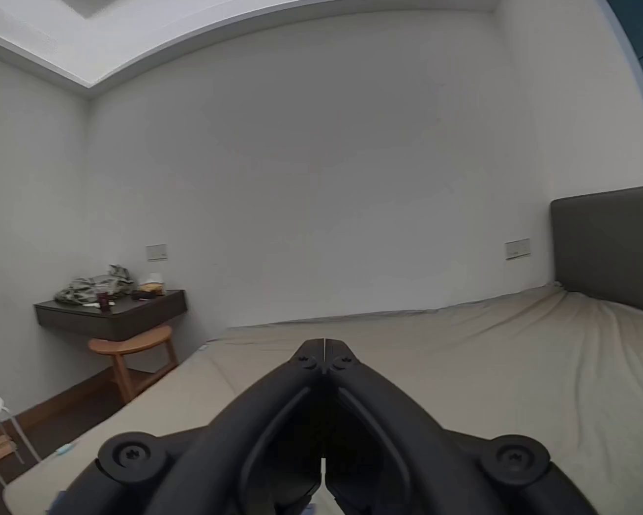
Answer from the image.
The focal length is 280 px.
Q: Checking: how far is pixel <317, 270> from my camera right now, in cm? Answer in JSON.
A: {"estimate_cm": 151.7}
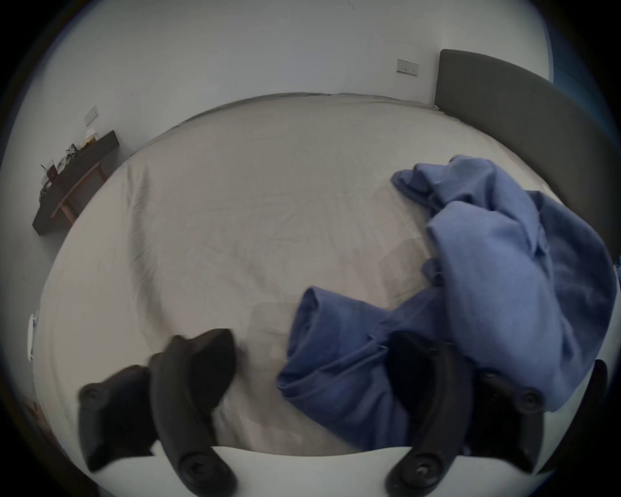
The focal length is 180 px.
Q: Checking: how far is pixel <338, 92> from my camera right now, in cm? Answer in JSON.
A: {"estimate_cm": 84.5}
